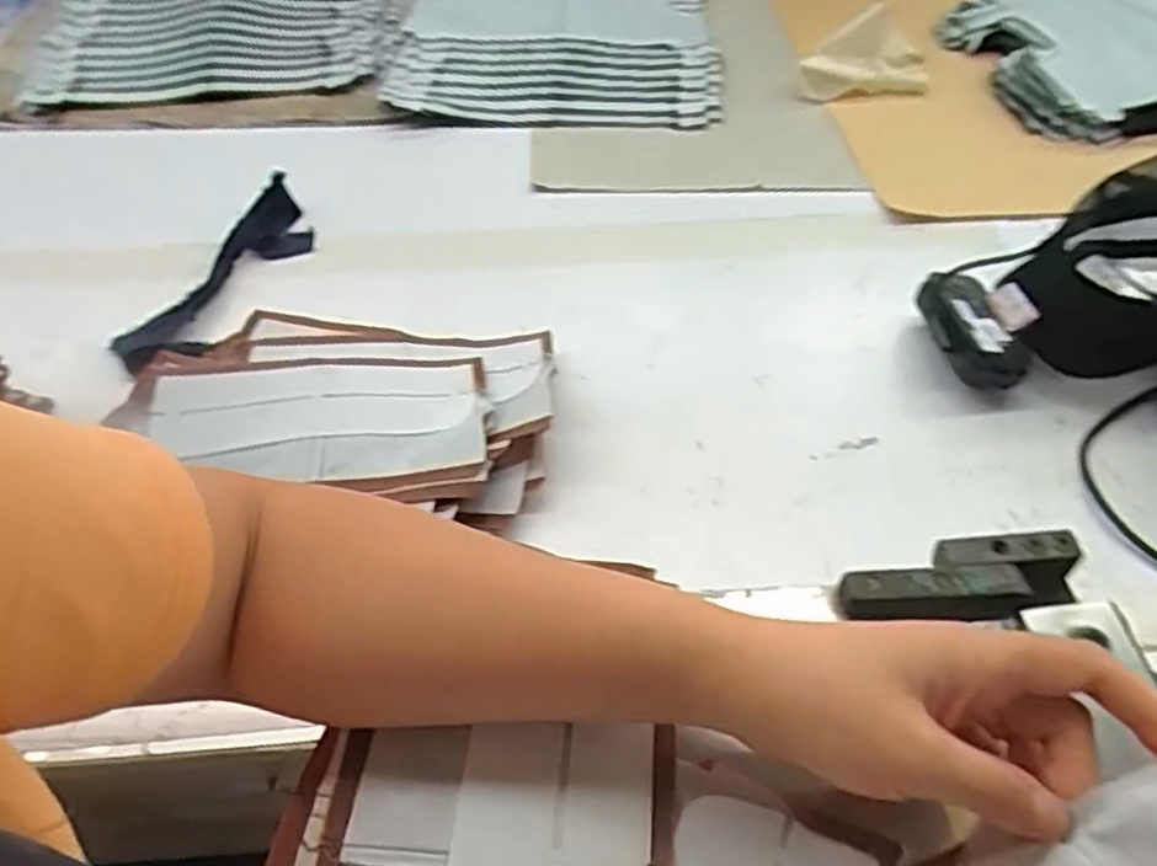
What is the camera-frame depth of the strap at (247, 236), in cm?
70.6
